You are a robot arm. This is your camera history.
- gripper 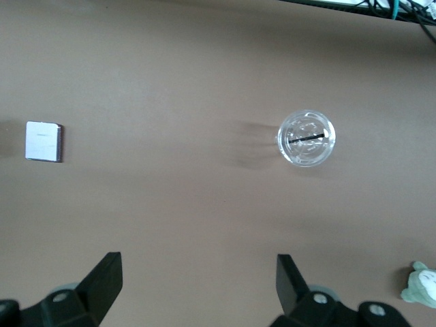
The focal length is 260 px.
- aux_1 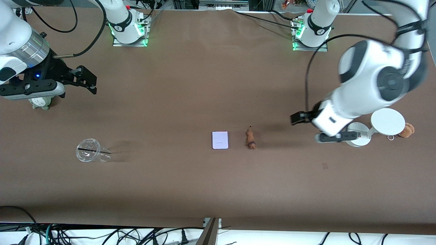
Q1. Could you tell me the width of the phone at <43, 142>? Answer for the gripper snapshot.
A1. 8.1 cm

